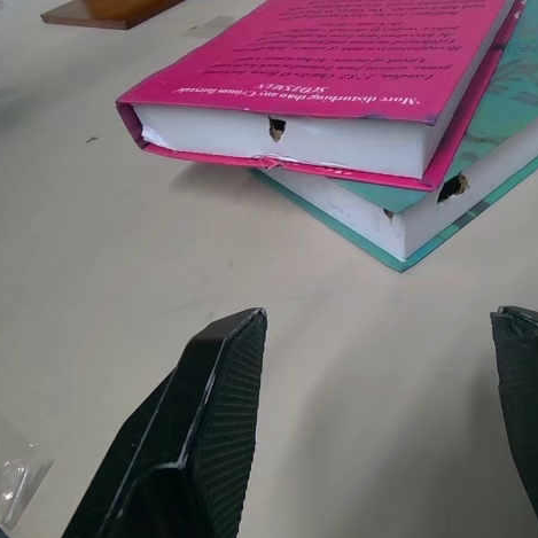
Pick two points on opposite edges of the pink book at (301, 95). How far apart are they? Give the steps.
Actual size ≈ 16.2 cm
Endpoints: (124, 95), (481, 95)
Apparent size = 481 - 124 = 357 px
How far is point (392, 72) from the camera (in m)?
0.172
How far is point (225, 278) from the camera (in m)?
0.187
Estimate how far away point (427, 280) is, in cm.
16.5
